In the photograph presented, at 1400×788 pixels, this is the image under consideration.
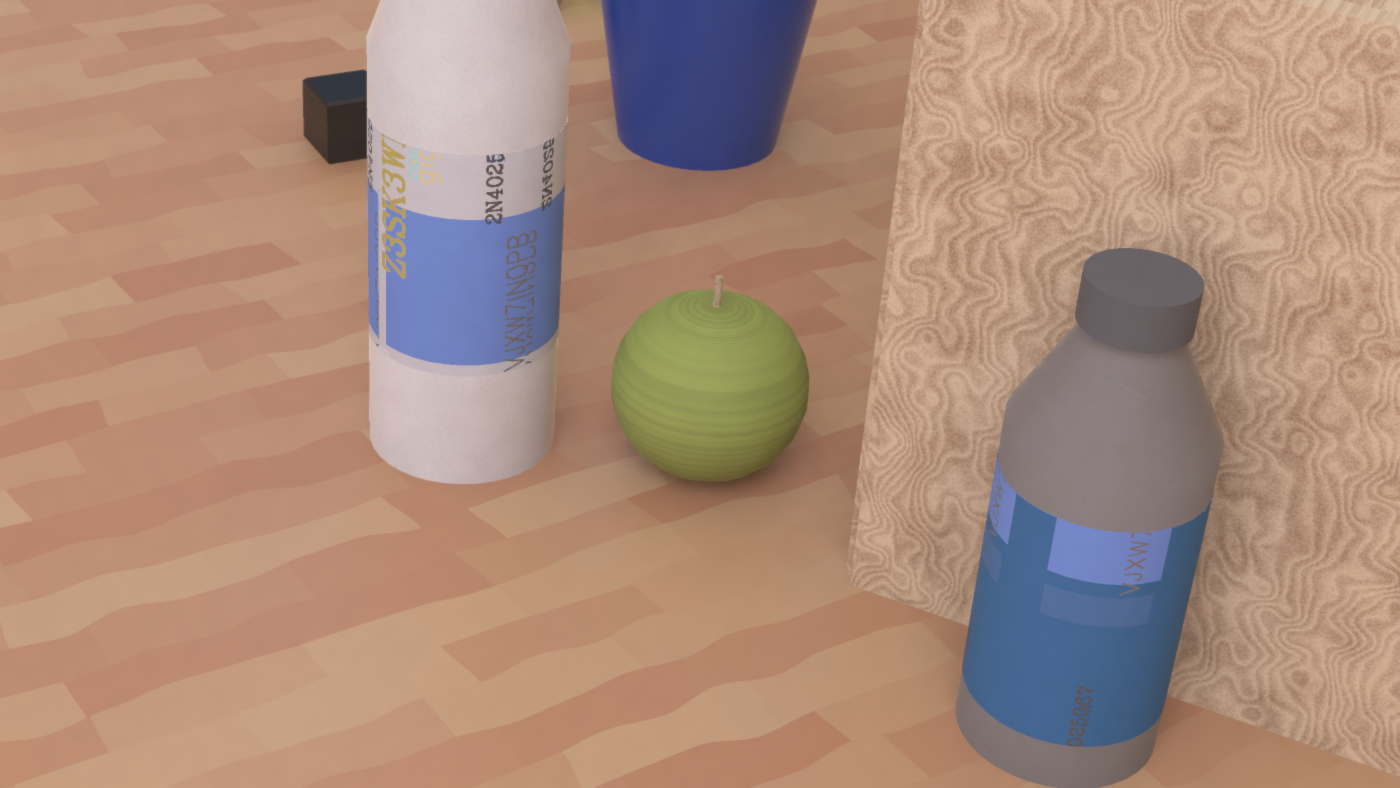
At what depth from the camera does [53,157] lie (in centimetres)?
88.2

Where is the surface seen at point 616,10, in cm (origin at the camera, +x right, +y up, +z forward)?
(-3.3, 15.1, 88.5)

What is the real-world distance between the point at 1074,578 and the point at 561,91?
0.212 metres

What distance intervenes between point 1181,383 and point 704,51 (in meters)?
0.363

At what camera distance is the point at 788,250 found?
860 mm

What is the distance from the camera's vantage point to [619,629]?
653 millimetres

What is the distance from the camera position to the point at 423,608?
0.655m

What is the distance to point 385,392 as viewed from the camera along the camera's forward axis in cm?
70.4

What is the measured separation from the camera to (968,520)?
2.128ft

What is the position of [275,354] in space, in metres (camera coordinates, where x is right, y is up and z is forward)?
(-0.145, 0.014, 0.769)

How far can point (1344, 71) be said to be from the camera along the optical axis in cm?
53.9

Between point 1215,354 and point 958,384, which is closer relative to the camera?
point 1215,354

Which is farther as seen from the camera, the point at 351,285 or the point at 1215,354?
the point at 351,285

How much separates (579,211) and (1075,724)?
0.353m

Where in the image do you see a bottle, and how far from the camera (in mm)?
(1093,533), 564 mm

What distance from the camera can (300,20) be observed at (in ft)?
3.329

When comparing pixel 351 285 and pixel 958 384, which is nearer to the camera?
pixel 958 384

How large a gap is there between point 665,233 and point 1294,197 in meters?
0.345
